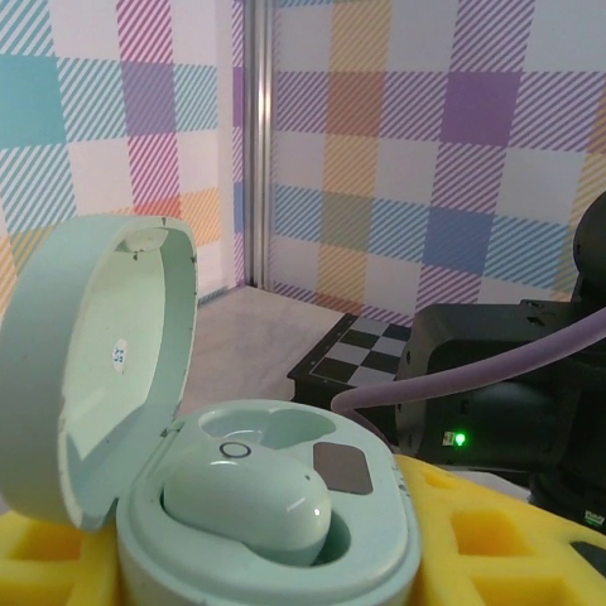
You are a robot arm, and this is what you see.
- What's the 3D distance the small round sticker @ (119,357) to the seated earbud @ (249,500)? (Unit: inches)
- approximately 1.5 inches
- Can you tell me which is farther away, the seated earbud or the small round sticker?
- the small round sticker
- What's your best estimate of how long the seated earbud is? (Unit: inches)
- approximately 0.8 inches
